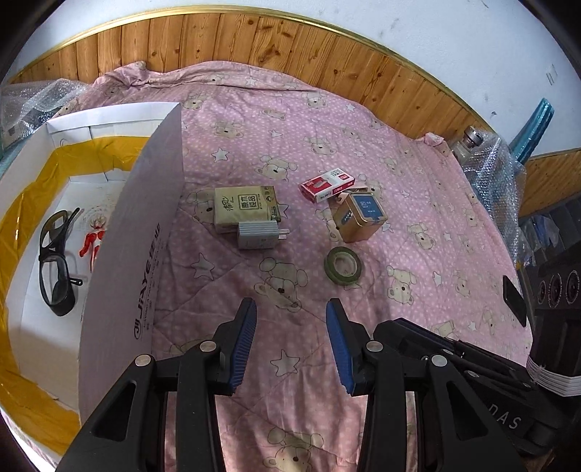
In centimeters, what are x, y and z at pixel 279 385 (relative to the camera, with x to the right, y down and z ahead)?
(-1.1, 13.3, 18.4)

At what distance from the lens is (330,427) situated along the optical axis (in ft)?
0.549

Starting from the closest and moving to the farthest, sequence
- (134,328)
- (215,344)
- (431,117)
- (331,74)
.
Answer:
1. (215,344)
2. (134,328)
3. (331,74)
4. (431,117)

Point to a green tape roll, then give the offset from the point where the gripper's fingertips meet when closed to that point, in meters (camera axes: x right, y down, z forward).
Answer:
(342, 265), offset (0.065, -0.010, 0.140)

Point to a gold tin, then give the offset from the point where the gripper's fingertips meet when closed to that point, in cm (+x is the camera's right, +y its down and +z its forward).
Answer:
(361, 216), offset (8.6, -7.1, 12.8)

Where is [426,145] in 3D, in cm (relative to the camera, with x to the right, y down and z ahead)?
(43.8, -32.5, 57.2)

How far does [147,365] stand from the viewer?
62 mm

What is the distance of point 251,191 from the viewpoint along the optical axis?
0.259 m

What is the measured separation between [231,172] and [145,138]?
5.34 inches

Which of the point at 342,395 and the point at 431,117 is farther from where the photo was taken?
the point at 431,117

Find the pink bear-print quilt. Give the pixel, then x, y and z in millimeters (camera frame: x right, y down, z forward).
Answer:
(308, 119), at (40, -285, 442)

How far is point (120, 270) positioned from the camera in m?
0.111

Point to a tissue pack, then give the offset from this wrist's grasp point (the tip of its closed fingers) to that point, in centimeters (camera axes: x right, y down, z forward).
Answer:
(245, 207), offset (-5.1, -7.8, 11.6)

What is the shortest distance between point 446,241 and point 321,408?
379 mm

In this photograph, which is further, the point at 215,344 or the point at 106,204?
the point at 106,204

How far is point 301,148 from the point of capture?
0.375 metres

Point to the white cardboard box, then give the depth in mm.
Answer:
(126, 260), 121 mm

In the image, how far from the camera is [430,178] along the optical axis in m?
0.475

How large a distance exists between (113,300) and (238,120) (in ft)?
1.266

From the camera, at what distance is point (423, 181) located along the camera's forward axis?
454 millimetres

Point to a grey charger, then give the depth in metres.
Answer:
(258, 235), 0.232 metres

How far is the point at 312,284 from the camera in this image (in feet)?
0.813

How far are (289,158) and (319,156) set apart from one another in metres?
0.062
